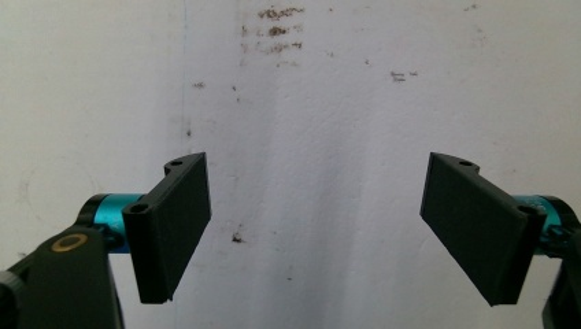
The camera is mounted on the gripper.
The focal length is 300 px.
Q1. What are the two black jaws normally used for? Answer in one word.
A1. Gripping

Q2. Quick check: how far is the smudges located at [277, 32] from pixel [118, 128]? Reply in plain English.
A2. The distance from the smudges located at [277, 32] to pixel [118, 128] is 5 inches.

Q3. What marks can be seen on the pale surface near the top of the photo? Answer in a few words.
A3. Dark brown smudges and specks

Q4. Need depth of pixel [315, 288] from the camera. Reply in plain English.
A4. The z-distance from the camera to pixel [315, 288] is 8 inches.

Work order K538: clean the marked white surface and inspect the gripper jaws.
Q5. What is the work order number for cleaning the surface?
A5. Work order K538

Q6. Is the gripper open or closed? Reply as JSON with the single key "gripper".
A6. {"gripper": "open"}

